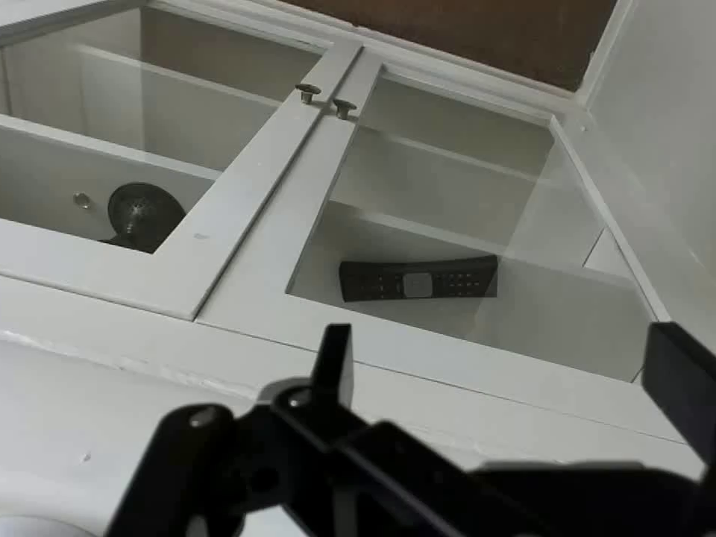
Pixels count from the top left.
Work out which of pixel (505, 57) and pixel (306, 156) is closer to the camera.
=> pixel (306, 156)
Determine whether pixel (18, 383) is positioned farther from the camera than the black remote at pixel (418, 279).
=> Nope
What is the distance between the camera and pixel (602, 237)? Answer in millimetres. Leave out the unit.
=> 629
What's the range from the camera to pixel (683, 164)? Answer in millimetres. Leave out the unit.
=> 649
